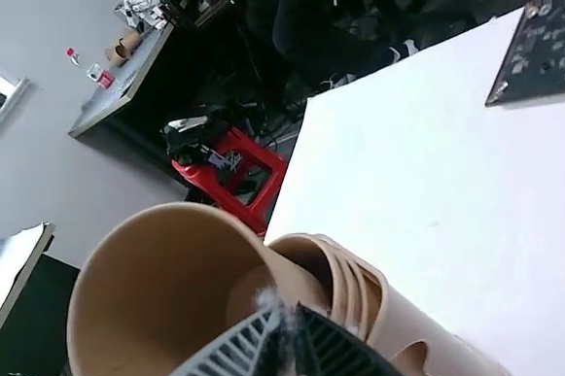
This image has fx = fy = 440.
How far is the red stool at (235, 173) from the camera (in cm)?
183.4
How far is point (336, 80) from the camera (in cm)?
188.9
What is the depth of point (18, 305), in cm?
156.2
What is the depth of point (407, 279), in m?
0.376
